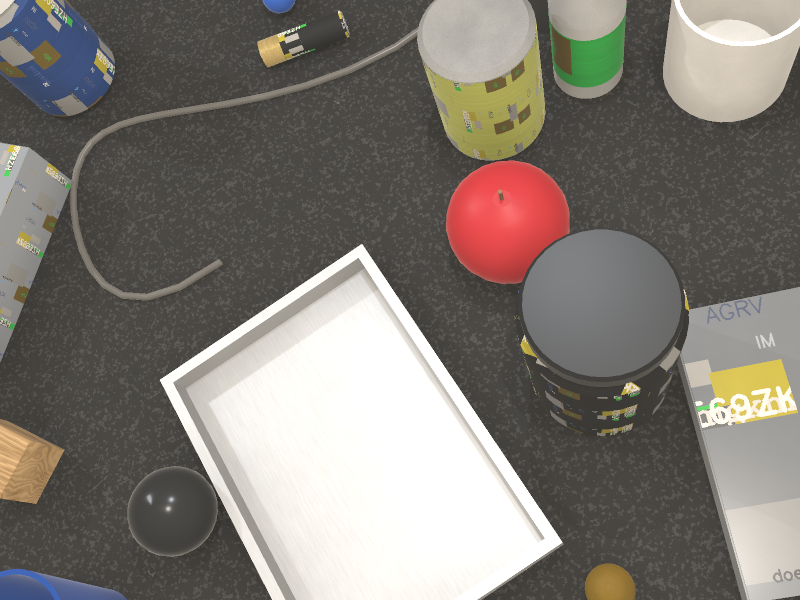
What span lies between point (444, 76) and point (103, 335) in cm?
31.9

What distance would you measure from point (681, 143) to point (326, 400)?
0.301 meters

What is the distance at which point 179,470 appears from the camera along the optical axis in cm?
55.2

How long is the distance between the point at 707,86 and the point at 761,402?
206 millimetres

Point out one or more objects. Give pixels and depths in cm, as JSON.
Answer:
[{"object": "ball", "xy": [172, 511], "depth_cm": 53.1}, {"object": "jar", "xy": [601, 329], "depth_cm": 41.9}]

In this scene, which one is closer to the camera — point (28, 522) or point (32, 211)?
point (28, 522)

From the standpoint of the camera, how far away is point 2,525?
0.611 meters

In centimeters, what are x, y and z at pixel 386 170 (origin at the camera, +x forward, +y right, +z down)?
(63.5, -1.0, -9.6)

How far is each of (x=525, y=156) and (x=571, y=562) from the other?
0.278 metres

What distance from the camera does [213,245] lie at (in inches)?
25.45

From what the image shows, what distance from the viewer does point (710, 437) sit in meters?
0.508

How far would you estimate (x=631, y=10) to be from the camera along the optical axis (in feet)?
2.079

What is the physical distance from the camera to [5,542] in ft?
1.990

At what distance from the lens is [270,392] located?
0.596 meters

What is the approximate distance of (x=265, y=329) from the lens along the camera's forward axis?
60.4 cm

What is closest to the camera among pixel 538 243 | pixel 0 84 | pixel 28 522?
pixel 538 243

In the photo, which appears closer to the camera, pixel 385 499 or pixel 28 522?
pixel 385 499

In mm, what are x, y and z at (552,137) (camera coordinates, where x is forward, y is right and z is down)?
(615, 109, -116)
